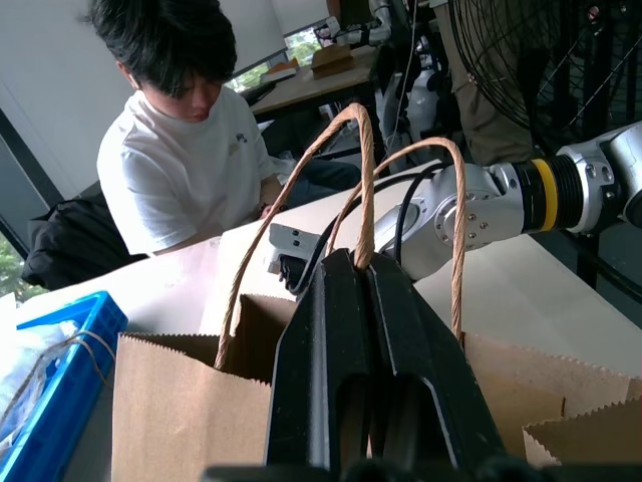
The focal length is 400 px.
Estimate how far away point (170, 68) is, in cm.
68.4
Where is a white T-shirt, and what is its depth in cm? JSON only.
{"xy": [179, 180], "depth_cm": 87.4}
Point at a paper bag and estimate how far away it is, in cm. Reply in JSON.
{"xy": [188, 417], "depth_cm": 13.8}
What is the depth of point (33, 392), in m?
0.377
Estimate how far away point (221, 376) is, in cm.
13.5
